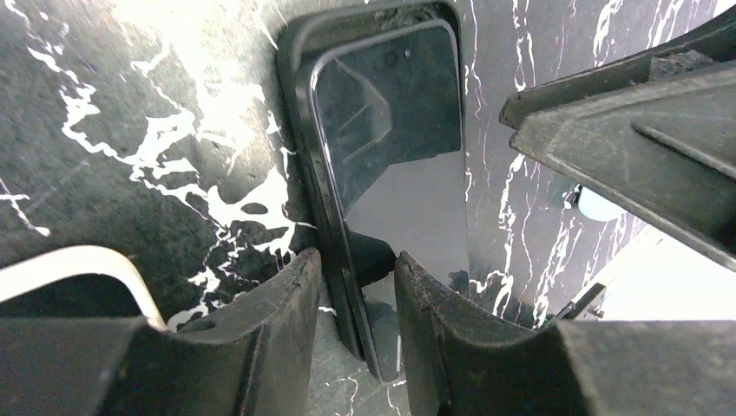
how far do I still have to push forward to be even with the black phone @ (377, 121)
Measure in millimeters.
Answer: 22 mm
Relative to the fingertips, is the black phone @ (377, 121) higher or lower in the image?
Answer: Higher
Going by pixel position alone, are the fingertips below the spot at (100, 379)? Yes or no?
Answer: No
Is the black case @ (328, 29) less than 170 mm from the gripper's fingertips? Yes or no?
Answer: Yes
